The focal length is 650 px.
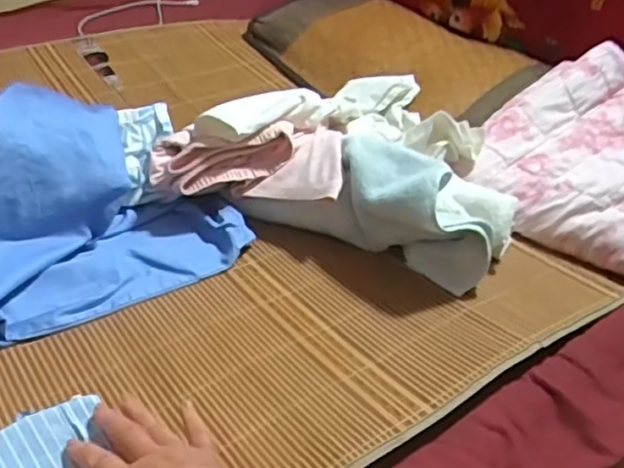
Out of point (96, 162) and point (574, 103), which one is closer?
point (96, 162)

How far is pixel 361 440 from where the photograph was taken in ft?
1.808

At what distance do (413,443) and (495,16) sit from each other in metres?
0.894

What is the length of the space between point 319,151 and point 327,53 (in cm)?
44.9

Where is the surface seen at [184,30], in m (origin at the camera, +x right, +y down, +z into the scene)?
(-0.262, -0.420, 1.336)

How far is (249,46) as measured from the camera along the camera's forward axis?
1316mm

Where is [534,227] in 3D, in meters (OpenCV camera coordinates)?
(0.280, -0.009, 0.833)

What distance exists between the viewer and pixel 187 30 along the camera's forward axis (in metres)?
1.339

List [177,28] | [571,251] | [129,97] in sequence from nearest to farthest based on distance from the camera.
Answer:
1. [571,251]
2. [129,97]
3. [177,28]

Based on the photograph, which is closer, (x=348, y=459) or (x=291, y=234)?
(x=348, y=459)

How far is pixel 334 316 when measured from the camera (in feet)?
2.296

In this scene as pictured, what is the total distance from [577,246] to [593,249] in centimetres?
2.0

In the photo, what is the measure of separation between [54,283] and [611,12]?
0.932m

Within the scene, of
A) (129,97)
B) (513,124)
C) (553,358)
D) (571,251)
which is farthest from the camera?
(129,97)

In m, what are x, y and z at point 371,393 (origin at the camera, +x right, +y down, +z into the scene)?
(0.054, 0.145, 0.597)

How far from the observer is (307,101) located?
87.4cm

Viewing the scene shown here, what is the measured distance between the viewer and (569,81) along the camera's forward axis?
0.966 meters

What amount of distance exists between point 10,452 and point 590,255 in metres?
0.648

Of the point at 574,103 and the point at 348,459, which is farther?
the point at 574,103

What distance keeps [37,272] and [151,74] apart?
0.589 meters

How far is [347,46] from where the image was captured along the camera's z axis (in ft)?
3.941

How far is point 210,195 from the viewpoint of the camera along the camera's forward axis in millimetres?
836

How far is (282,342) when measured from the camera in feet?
2.158
